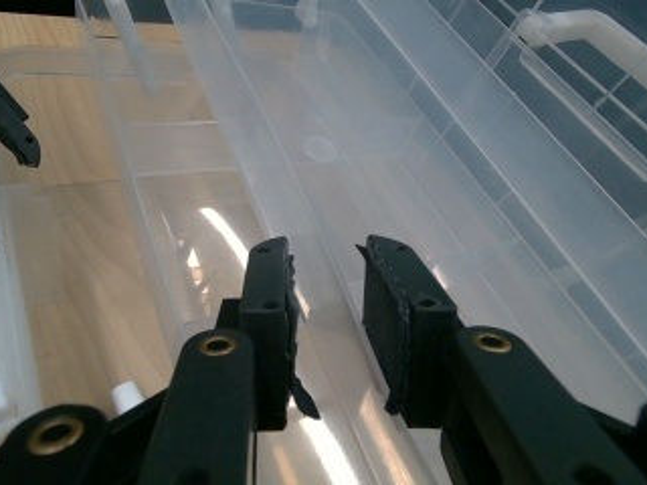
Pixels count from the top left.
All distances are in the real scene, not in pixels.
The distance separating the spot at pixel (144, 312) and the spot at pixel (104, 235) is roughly 6.5 centimetres.
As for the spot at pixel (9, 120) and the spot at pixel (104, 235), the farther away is the spot at pixel (104, 235).
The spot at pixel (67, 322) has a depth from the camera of 24.7 centimetres.
